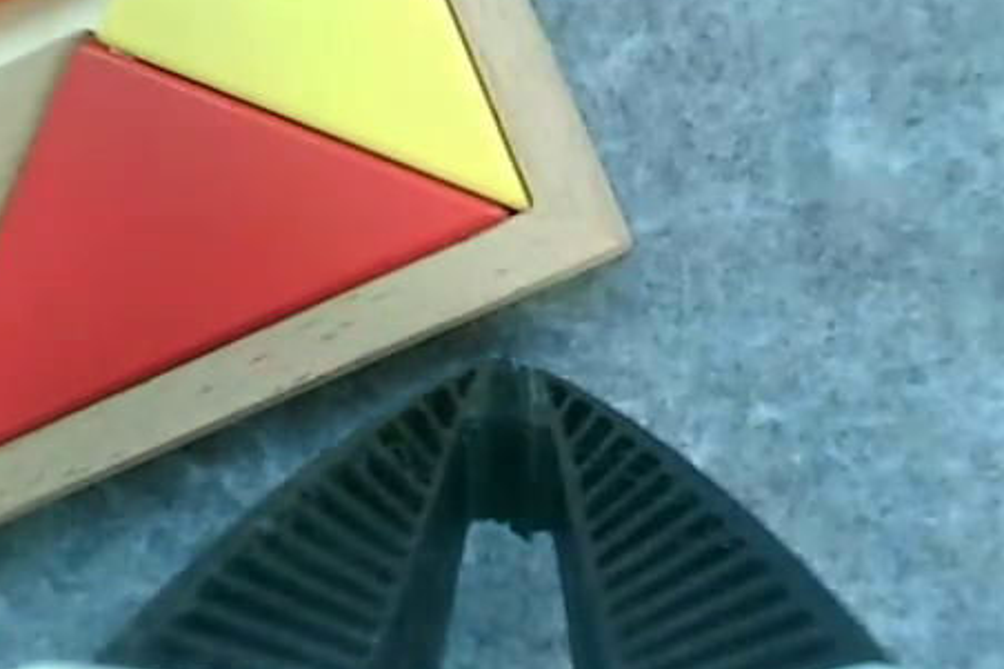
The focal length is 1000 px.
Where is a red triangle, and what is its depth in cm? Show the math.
Location: (178, 218)
Edges: (73, 58), (204, 352)
Apparent size = sqrt((204 - 73)^2 + (352 - 58)^2) = 322 px
Actual size: about 4.7 cm
Depth = focal length * actual size / apparent size = 1000 * 4.7 / 322 = 14.6 cm
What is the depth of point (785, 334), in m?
0.132
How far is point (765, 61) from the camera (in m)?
0.137
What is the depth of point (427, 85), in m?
0.135
